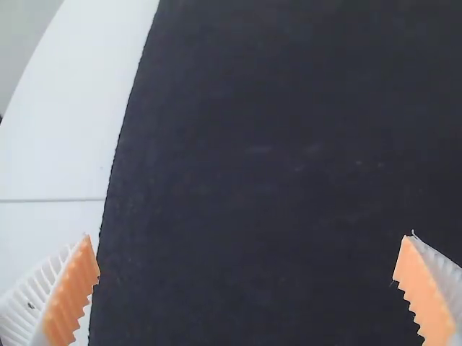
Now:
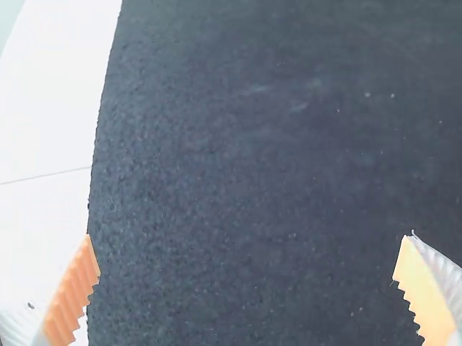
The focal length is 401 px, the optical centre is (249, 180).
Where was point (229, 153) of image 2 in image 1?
[230, 200]
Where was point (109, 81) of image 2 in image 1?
[126, 124]
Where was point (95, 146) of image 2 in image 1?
[110, 182]
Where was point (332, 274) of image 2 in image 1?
[312, 308]
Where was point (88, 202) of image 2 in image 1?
[100, 230]
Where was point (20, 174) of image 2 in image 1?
[34, 198]
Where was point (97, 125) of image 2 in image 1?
[112, 163]
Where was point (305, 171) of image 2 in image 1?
[295, 221]
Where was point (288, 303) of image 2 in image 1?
[273, 330]
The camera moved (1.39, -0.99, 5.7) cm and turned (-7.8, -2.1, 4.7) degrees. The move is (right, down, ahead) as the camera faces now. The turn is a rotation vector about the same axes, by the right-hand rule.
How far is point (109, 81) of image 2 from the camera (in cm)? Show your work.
Match in image 1: (126, 124)
Lens distortion: too large to triangulate
Estimated depth ≈ 43.3 cm
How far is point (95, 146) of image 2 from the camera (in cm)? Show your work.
Match in image 1: (110, 182)
Lens distortion: too large to triangulate
Estimated depth ≈ 39.8 cm
